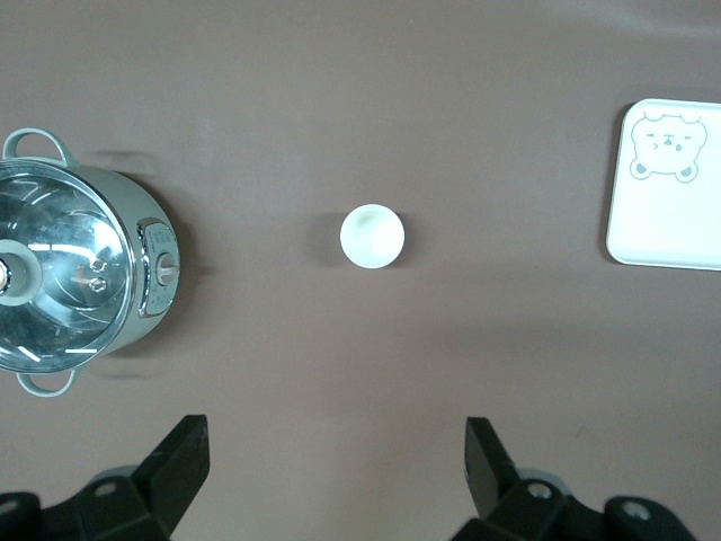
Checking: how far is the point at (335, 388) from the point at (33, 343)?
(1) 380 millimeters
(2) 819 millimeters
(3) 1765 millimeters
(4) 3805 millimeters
(1) 380 millimeters
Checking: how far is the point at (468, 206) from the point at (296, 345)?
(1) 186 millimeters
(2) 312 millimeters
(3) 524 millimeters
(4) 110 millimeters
(2) 312 millimeters
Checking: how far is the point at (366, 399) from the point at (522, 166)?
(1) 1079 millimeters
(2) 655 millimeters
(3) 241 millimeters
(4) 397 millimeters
(4) 397 millimeters
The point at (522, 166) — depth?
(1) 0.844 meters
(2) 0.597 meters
(2) 0.597 meters
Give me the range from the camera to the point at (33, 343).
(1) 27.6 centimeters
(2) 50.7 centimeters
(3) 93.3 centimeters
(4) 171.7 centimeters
(2) 50.7 centimeters
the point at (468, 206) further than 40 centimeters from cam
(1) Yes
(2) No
(1) Yes
